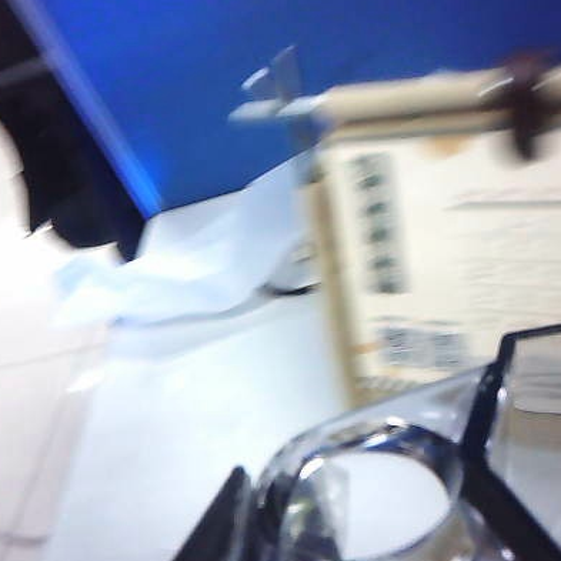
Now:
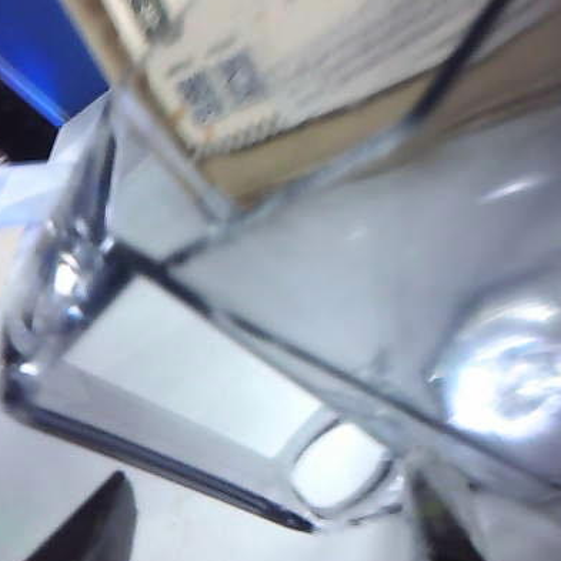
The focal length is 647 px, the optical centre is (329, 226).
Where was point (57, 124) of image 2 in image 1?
[151, 211]
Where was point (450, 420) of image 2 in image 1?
out of view
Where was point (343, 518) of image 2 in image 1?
out of view
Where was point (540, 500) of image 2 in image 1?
out of view
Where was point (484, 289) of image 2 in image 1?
out of view
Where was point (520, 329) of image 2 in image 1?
out of view
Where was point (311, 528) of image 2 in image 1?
out of view
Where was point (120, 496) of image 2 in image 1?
on the gripper
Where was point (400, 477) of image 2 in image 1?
out of view
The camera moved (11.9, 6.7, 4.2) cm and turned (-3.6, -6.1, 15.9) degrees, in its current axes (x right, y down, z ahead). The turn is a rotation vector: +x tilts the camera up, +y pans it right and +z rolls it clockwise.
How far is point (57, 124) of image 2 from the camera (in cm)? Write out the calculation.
Match in image 1: (151, 211)
Lens distortion: small
Without the rotation = (151, 211) rotated by (3.6, 6.1, -15.9) degrees = (219, 210)
Parallax in x = 219 - 57 = 162 px
Pixels from centre = 219 - 329 = -110 px
Depth = (focal length · move right - pixels from centre · move ahead) / parallax = (647 · 11.9 - (-110) · 4.2) / 162 = (7699.3 - (-462)) / 162 = 8161.3 / 162 = 50.4 cm
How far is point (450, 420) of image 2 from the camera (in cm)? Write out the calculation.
Match in image 1: out of view, so can't triangulate
Depth ≈ 15.7 cm
